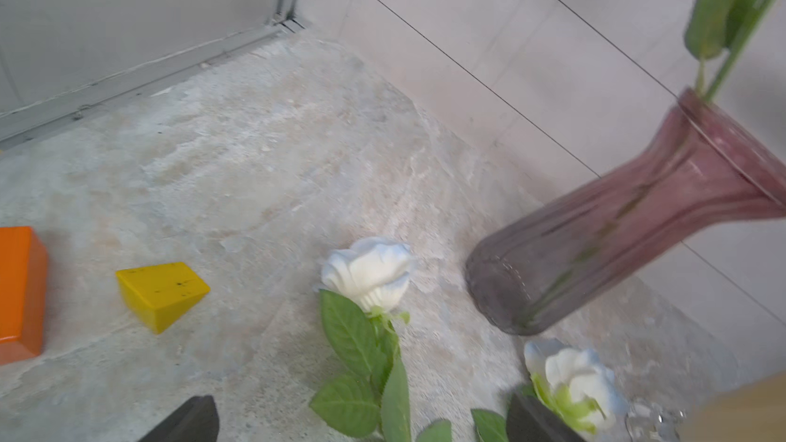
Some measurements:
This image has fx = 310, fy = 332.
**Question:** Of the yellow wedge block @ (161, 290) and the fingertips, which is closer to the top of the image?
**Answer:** the yellow wedge block @ (161, 290)

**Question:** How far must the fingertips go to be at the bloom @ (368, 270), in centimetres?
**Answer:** 12.5 centimetres

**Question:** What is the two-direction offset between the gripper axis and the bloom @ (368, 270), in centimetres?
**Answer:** 0.3 centimetres right; 3.7 centimetres down

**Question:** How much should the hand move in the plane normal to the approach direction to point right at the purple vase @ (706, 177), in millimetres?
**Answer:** 216 millimetres right; 24 millimetres up

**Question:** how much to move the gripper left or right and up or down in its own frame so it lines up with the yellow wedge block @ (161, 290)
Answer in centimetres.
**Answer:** 11.3 centimetres left; 2.2 centimetres down

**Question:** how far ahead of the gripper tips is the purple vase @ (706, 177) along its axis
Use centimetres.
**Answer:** 12.8 centimetres

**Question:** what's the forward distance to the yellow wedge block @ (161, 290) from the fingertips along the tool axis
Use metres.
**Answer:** 0.080 metres

